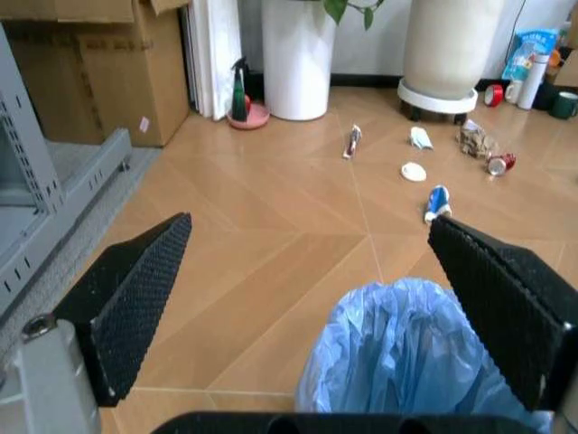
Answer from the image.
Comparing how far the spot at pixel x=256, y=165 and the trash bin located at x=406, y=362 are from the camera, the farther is the spot at pixel x=256, y=165.
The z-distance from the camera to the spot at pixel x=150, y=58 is 112.9 centimetres.
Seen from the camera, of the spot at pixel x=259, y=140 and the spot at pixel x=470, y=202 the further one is the spot at pixel x=259, y=140.
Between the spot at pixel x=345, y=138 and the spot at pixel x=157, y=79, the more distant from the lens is the spot at pixel x=345, y=138.
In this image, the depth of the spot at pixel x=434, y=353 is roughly 37.6 centimetres.
